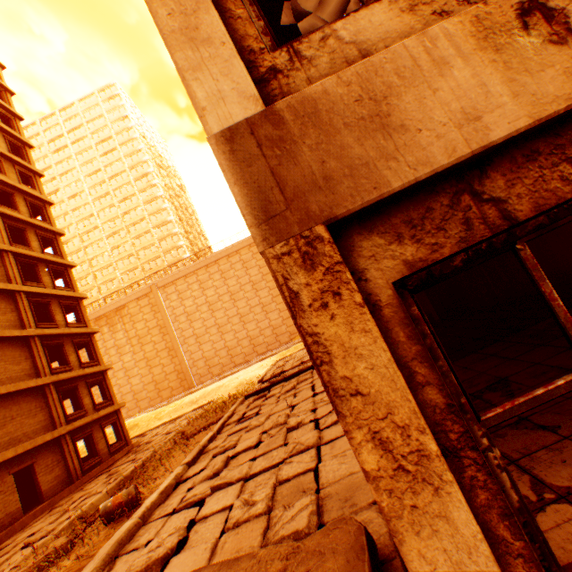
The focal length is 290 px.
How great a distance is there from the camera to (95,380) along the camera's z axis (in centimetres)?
2078

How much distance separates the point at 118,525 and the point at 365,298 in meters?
9.05

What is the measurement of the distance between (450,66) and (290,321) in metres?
45.2

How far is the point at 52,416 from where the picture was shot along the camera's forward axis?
16.8 m

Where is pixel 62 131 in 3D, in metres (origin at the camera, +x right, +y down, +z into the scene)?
(-50.59, -34.84, 64.62)

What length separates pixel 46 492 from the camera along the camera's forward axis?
48.3 feet

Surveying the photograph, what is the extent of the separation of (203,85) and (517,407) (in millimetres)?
2231

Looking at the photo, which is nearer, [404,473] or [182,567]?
[404,473]

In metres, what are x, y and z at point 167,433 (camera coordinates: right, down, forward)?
(-8.37, 10.39, 20.22)

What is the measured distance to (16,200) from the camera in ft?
70.1

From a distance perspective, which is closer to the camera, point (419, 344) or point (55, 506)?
point (419, 344)

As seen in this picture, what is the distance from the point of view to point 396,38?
5.12ft

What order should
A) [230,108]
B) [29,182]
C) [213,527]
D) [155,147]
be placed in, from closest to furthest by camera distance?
[230,108], [213,527], [29,182], [155,147]

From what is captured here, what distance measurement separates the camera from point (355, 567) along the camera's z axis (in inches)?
89.2

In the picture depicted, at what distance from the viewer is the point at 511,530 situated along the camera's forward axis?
1229mm

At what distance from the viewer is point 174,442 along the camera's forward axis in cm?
1454

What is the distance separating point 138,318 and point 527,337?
171 feet

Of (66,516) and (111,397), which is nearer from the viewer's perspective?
(66,516)

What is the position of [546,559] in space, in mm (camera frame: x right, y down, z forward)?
(1140, 1195, 1252)

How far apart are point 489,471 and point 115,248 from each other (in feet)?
230

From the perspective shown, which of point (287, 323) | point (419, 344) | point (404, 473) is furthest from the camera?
point (287, 323)

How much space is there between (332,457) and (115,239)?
222 feet

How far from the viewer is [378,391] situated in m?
1.23
